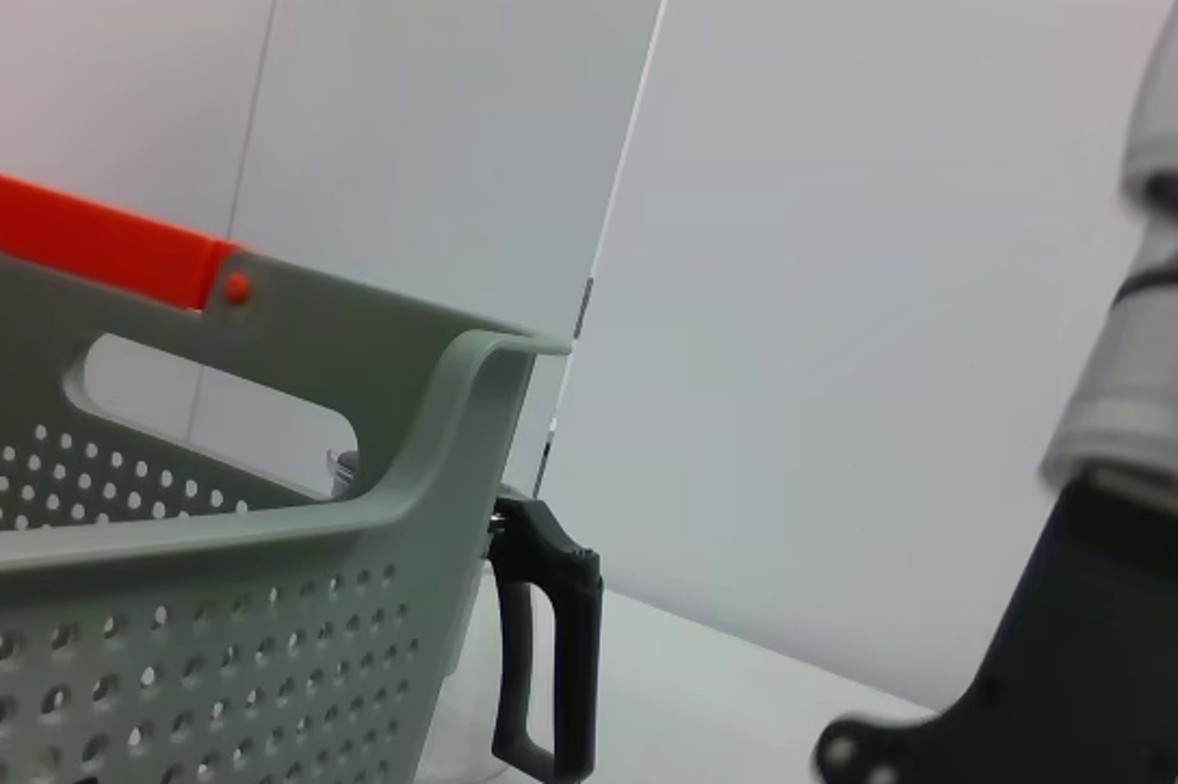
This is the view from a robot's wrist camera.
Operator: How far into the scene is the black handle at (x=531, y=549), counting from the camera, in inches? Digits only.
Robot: 19.4
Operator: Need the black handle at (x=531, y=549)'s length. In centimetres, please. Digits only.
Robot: 10.5
